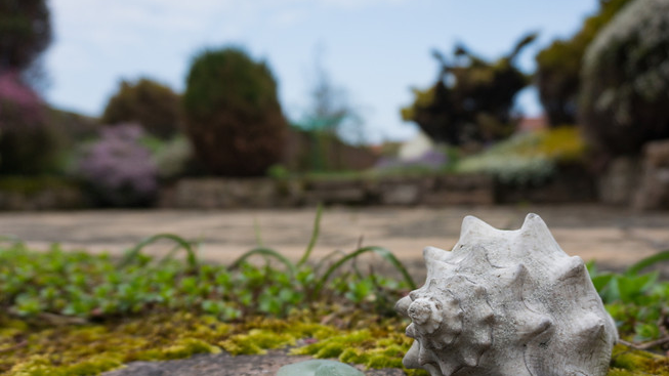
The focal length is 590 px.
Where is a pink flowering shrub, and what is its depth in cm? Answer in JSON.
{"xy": [120, 167], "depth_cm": 409.0}
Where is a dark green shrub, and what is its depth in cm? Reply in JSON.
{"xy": [469, 98], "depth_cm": 432.3}
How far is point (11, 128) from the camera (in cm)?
395.4
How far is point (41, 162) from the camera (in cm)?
416.1
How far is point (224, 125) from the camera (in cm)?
380.5
